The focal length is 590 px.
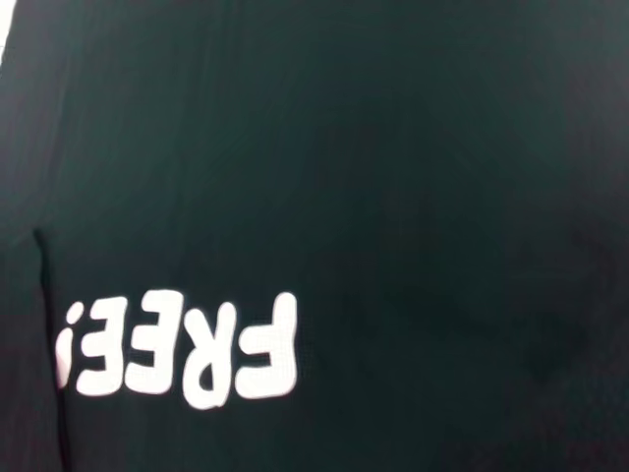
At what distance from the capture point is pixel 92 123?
42.6 centimetres

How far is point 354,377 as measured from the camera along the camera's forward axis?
9.80 inches

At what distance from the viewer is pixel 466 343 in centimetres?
22.8

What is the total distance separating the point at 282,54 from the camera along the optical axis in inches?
13.43

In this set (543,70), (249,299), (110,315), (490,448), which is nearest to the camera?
(490,448)

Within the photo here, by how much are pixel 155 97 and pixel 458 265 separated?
24.9 centimetres

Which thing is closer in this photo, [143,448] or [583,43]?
[583,43]

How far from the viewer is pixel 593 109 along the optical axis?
9.15 inches

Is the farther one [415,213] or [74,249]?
[74,249]

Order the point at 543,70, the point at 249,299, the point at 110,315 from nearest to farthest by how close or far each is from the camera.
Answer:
1. the point at 543,70
2. the point at 249,299
3. the point at 110,315

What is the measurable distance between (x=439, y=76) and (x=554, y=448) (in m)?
0.17

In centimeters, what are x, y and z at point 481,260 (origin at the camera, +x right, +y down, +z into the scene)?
(6.3, 0.9, 23.6)

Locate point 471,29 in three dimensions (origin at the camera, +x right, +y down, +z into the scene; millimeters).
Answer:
(69, -96, 276)

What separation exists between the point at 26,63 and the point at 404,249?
0.42m

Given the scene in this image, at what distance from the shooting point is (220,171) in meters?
0.34

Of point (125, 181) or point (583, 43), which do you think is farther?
point (125, 181)

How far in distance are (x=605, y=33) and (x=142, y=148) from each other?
272 millimetres

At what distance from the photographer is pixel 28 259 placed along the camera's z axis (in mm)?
411

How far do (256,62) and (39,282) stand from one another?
20.2 cm

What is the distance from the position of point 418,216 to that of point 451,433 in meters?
0.09

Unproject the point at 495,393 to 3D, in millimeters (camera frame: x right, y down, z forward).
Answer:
(63, 56, 217)

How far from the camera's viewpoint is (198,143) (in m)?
0.36

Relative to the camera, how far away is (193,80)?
0.38 m
